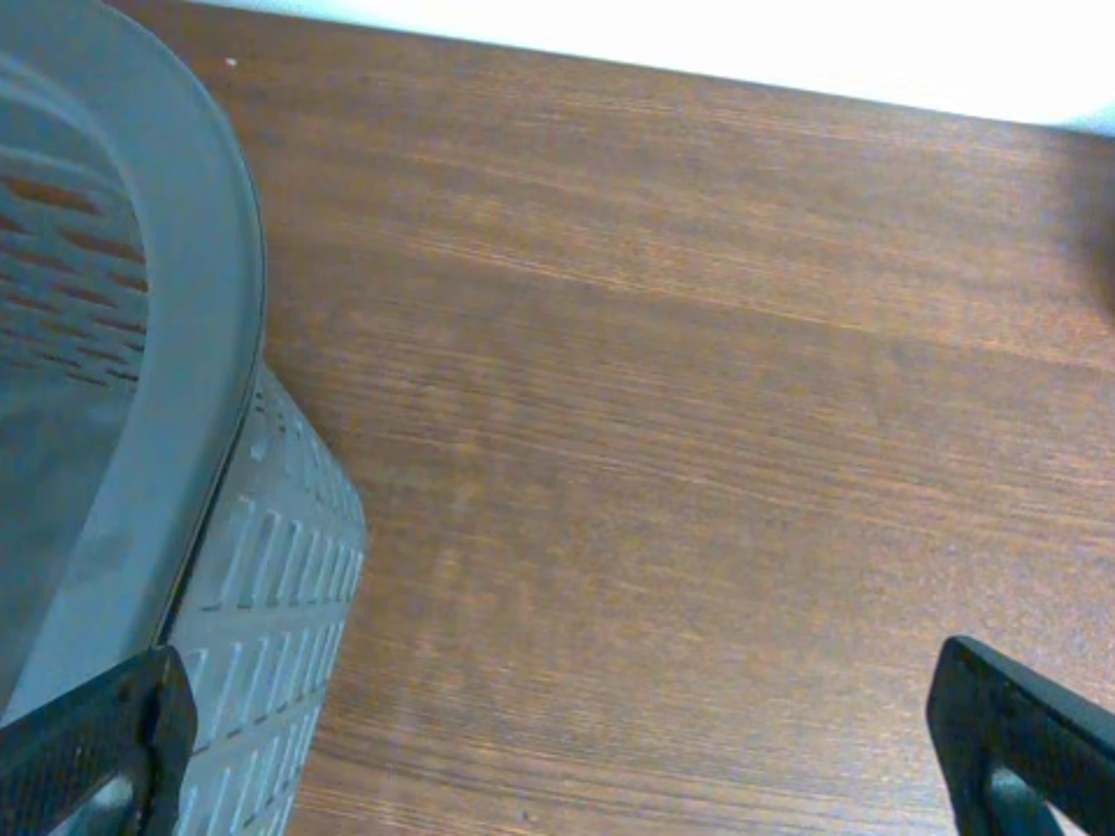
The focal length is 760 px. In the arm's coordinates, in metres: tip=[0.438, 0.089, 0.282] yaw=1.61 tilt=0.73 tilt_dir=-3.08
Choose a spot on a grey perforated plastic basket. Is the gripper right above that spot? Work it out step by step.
Grey perforated plastic basket: pixel (40, 131)
Going straight down, the gripper lands at: (573, 646)
Error right in the image ≈ -0.126 m
Error up in the image ≈ 0.120 m
Image right, in the arm's axes = (cos(yaw), sin(yaw)) = (cos(1.61), sin(1.61)) = (-0.039, 0.999)
Image up, in the arm's axes = (-sin(yaw), cos(yaw)) = (-0.999, -0.039)
Move = error right × image right + error up × image up = -0.126 × (-0.039, 0.999) + 0.120 × (-0.999, -0.039) = (-0.115, -0.131) m
New position = tip + move = (0.438, 0.089) + (-0.115, -0.131) = (0.323, -0.042) m
Length of the move = √((-0.115)² + (-0.131)²) = 0.174 m
Lined up (within 0.02 m)? 0.174 ≥ 0.02, so no
